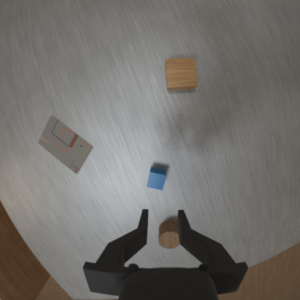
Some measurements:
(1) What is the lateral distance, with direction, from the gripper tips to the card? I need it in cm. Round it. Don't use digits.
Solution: fourteen centimetres left
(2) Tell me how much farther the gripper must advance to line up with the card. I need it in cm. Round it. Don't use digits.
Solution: twelve centimetres
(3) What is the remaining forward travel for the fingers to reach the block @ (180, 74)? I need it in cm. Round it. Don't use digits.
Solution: eight centimetres
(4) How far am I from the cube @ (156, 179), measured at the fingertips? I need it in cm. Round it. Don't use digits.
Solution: nine centimetres
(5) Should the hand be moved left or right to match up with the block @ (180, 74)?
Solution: right
